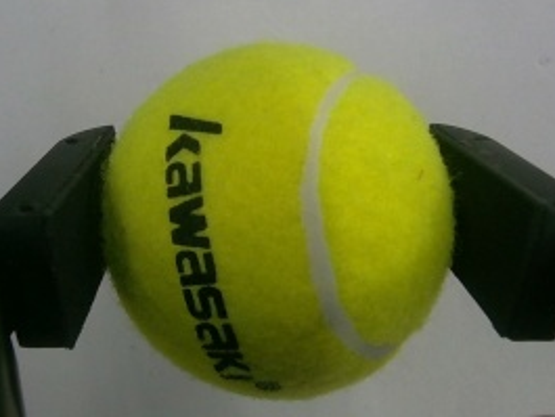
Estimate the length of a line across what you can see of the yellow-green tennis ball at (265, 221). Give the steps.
Actual size ≈ 6.3 cm
Edge pixels: (105, 221), (451, 221)
Apparent size = 451 − 105 = 346 px
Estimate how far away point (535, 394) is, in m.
0.166
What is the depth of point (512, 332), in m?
0.078
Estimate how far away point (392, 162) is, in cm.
7.5
